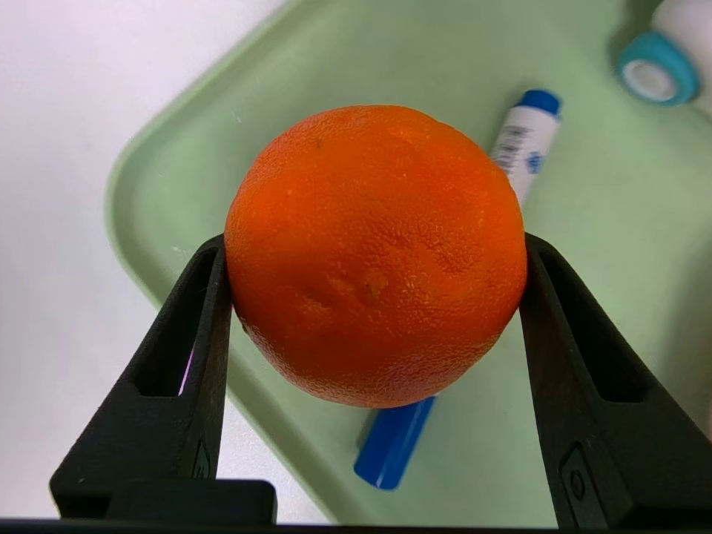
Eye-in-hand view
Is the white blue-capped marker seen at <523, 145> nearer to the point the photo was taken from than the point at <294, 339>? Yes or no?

No.

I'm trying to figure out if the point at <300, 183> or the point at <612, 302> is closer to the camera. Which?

The point at <300, 183>.

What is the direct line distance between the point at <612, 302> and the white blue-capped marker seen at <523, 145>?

6.6 cm.

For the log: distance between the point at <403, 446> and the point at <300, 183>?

11.5 cm.

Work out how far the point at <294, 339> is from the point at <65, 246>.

13.5 cm.

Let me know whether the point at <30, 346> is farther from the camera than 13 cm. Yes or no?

Yes.

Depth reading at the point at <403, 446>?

17.2 cm.

